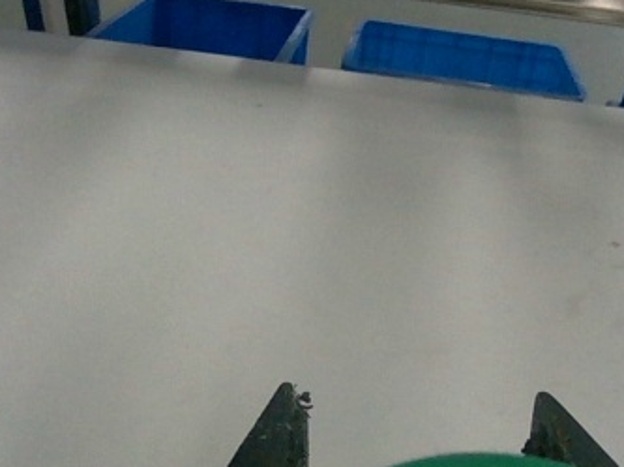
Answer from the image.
* **distance from camera to the point at (257, 117) (inches):** 20.7
* **the point at (503, 156) compared to the point at (561, 293), nearer:** point at (561, 293)
* **excess range of the point at (150, 301) relative to the point at (495, 436) (inches):** 2.1
* **the point at (495, 436) distance from the point at (561, 293) (inches):** 4.3
